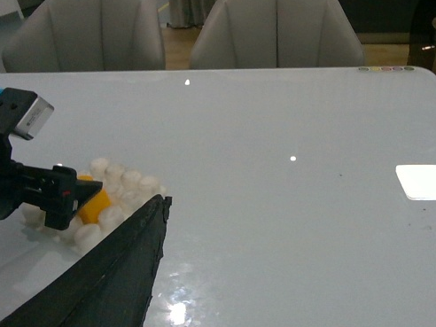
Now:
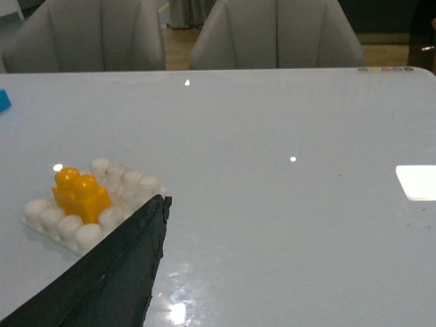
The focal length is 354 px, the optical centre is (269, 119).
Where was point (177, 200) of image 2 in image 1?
[177, 200]
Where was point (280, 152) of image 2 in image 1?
[280, 152]
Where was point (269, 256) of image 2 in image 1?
[269, 256]
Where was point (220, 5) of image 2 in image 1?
[220, 5]
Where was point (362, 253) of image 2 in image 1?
[363, 253]
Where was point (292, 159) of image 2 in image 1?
[292, 158]
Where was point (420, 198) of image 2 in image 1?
[420, 197]
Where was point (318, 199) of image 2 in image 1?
[318, 199]
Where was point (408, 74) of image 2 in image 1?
[408, 74]
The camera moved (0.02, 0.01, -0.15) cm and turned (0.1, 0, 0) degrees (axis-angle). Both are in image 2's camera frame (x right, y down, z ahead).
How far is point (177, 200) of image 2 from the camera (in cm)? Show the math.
Same point in image 1: (177, 200)
Lens distortion: small
Corrected for the turn = (177, 200) rotated by (-0.1, 0, 0) degrees = (177, 201)
Shift in y = 201 − 200 = 1 px, too small to triangulate
Depth by eye ≈ 48.1 cm
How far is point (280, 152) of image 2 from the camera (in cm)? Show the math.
Same point in image 1: (280, 152)
Lens distortion: small
Corrected for the turn = (280, 152) rotated by (-0.1, 0, 0) degrees = (280, 153)
Shift in y = 153 − 152 = 1 px, too small to triangulate
Depth by eye ≈ 57.9 cm
